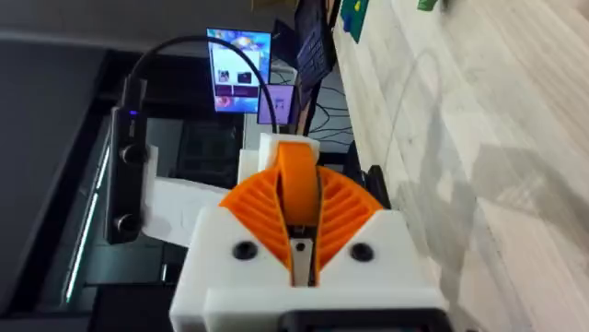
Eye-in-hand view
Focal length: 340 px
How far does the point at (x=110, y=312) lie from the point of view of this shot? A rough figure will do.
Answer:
Seen from the camera, the point at (x=110, y=312) lies at a depth of 1031 mm.
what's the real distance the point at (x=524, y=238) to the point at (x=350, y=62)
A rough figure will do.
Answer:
The Euclidean distance from the point at (x=524, y=238) to the point at (x=350, y=62) measures 514 mm.
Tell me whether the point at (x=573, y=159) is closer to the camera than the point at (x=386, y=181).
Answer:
yes
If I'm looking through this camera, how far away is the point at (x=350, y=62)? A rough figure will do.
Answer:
The point at (x=350, y=62) is at a depth of 675 mm.
